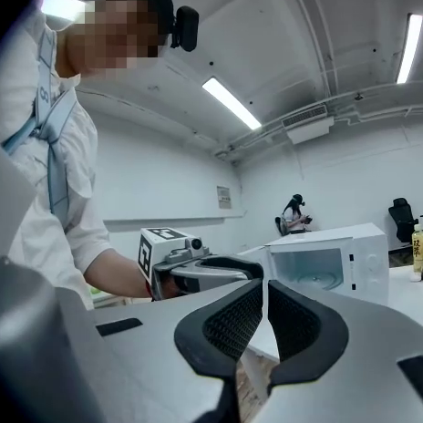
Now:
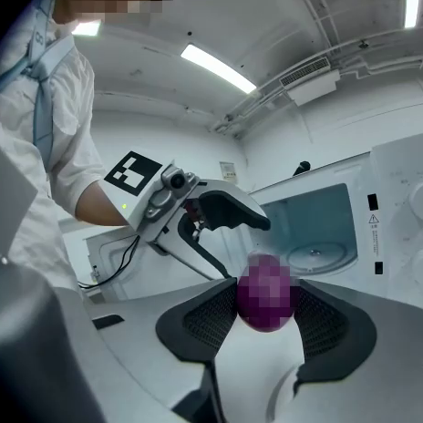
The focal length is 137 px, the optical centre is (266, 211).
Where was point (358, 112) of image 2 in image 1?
[346, 155]
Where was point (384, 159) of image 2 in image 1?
[357, 244]
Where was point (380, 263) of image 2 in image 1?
[354, 285]
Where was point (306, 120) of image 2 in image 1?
[300, 158]
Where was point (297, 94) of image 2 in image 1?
[294, 134]
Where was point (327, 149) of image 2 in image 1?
[316, 185]
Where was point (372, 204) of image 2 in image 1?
[351, 259]
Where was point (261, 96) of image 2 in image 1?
[262, 131]
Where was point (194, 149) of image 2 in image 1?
[195, 171]
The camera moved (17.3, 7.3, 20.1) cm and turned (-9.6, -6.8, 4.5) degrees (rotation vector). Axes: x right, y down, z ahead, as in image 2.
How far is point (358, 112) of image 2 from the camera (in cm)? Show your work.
In image 1: (346, 155)
Lens distortion: too large to triangulate
Depth by eye: about 188.9 cm
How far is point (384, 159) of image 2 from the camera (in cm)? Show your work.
In image 1: (357, 244)
Lens distortion: too large to triangulate
Depth by eye: about 11.6 cm
